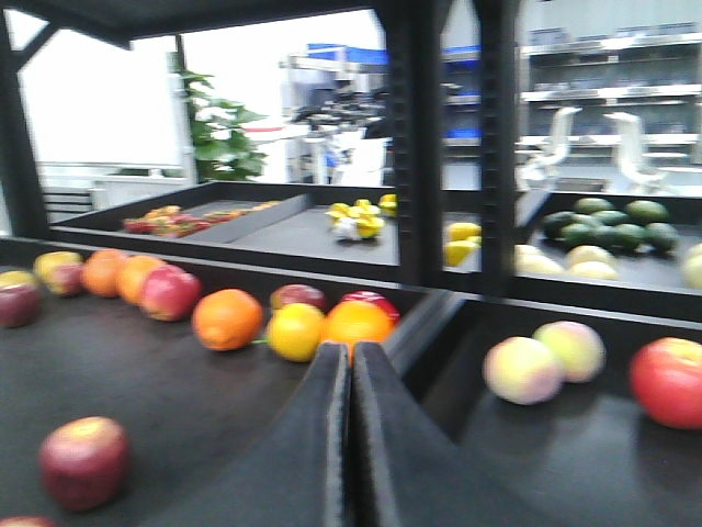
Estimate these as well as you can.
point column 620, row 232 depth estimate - 116.4 centimeters
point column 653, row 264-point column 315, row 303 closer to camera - Point column 315, row 303
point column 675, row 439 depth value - 57.5 centimeters
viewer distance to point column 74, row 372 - 78.7 centimeters
